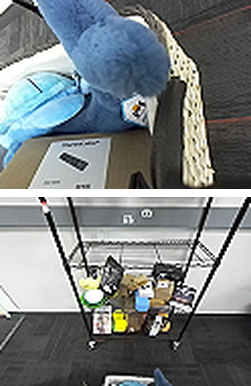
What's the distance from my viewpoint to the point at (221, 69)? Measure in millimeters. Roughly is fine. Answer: Approximately 552 mm.
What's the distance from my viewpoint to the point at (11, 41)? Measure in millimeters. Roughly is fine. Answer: Approximately 1410 mm.
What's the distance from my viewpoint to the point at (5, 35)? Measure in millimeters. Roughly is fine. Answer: Approximately 1496 mm.
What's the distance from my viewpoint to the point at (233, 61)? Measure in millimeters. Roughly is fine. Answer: Approximately 537 mm.
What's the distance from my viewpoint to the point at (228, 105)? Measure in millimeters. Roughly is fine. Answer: Approximately 532 mm.
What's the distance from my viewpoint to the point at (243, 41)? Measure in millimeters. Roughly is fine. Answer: Approximately 528 mm.
